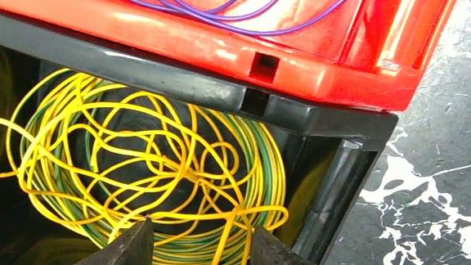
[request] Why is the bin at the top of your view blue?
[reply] The bin at the top is actually red, not blue.
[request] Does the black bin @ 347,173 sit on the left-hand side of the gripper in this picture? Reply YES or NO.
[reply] NO
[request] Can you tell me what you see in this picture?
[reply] I see a black bin holding a tangled coil of yellow and green cable, with a red bin containing purple cable above it and a dark, white-marked surface to the right.
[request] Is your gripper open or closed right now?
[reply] It looks open.
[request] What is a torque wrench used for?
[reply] A torque wrench is used to tighten bolts or nuts to a specific torque.
